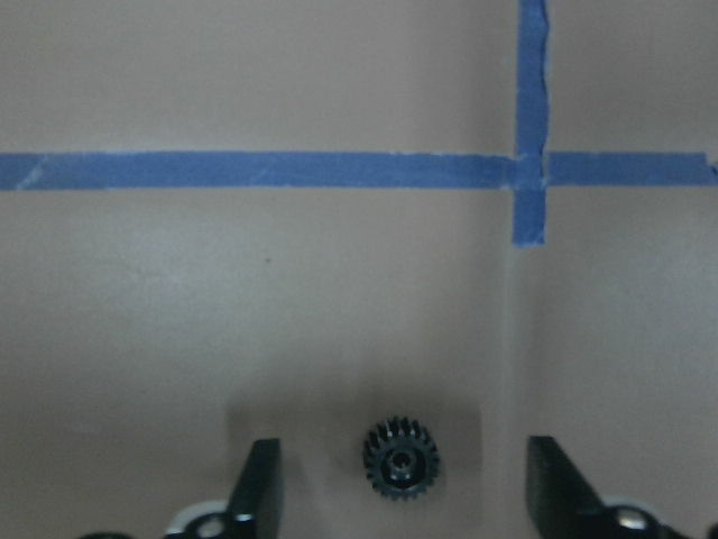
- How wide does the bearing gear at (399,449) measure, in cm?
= 2.2
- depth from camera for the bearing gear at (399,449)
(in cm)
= 15.4
